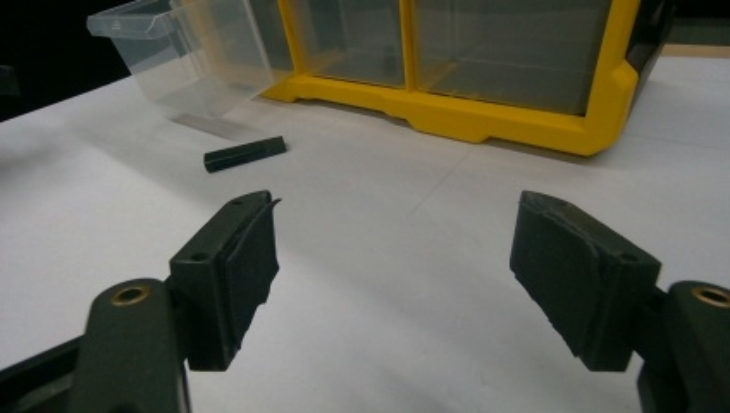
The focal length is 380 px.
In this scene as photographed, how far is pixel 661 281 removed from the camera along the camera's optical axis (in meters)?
0.152

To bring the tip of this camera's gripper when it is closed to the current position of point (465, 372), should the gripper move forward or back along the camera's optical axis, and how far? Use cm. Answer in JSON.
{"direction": "forward", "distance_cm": 2.4}

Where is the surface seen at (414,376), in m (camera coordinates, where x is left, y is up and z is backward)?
(-0.018, -0.063, -0.138)

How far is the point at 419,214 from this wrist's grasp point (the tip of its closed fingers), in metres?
0.098

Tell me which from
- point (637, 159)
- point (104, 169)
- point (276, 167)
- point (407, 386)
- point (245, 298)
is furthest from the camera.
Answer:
point (104, 169)

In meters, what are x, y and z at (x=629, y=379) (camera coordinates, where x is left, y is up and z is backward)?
(-0.090, -0.059, -0.126)

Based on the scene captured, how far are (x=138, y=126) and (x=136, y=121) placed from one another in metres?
0.017

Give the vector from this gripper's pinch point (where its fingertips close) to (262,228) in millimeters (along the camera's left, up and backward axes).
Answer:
(33, 1, 23)

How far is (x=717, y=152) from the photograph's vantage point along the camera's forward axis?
0.210 meters

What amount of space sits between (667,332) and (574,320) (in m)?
0.018

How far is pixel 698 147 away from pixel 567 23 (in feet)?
0.361

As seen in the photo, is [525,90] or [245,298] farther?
[525,90]

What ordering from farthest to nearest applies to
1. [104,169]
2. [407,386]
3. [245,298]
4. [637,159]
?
1. [104,169]
2. [637,159]
3. [407,386]
4. [245,298]

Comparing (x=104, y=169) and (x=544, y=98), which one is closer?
(x=544, y=98)

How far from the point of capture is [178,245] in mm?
218

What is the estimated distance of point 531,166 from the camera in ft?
0.741

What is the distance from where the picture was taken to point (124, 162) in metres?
0.313

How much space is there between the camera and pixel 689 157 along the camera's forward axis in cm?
21.0

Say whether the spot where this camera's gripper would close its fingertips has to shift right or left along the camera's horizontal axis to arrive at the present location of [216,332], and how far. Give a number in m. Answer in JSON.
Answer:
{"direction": "left", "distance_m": 0.037}

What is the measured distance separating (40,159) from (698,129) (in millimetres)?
518

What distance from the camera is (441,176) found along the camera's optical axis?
0.232 meters

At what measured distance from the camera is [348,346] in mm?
152

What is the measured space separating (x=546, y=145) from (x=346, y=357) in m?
0.168

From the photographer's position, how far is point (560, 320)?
0.083 meters

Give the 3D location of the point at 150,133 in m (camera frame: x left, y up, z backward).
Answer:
(0.204, 0.070, -0.355)

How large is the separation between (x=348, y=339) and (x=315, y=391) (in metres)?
0.023

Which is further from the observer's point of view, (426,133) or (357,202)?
(426,133)
